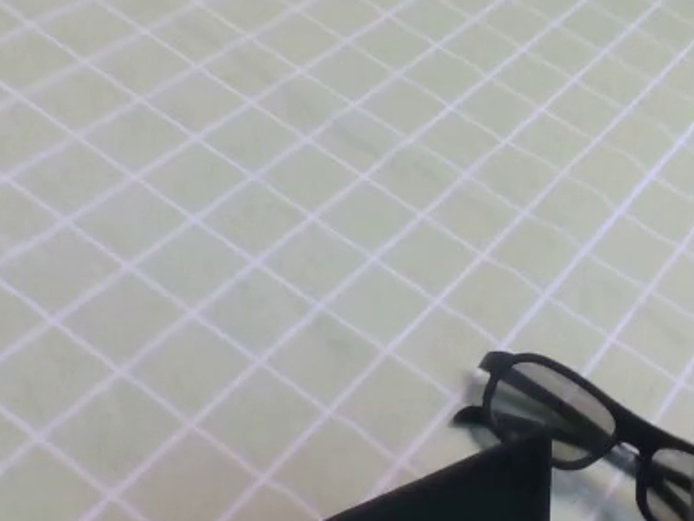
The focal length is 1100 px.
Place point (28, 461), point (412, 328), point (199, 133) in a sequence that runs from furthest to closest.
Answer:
point (199, 133) > point (412, 328) > point (28, 461)

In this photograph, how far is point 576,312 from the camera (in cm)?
55.4

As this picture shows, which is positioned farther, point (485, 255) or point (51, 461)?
point (485, 255)

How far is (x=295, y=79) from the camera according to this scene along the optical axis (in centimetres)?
63.2

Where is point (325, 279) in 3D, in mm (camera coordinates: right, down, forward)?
(-11, 9, 529)

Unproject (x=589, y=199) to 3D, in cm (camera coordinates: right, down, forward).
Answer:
(13.7, -3.4, 62.0)

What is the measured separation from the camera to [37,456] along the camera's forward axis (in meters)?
0.432

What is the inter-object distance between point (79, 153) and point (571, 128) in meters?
0.293

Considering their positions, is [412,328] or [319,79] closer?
[412,328]

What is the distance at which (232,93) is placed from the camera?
610 mm

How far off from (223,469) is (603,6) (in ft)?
1.571

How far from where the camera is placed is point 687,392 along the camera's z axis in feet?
1.752

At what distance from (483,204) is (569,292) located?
6.9 centimetres

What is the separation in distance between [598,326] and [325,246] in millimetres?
143

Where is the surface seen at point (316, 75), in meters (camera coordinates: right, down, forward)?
(-0.018, -0.107, 0.639)

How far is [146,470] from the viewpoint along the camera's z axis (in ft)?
1.441

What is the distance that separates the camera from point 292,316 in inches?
20.02

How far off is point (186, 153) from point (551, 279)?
0.652ft

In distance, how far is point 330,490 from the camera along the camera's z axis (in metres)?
0.451

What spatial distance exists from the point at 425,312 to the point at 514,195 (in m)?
0.112

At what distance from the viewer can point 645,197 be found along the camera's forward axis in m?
0.634

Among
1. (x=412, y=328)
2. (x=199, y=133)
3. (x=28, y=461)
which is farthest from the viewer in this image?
(x=199, y=133)

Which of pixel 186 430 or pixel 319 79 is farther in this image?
pixel 319 79
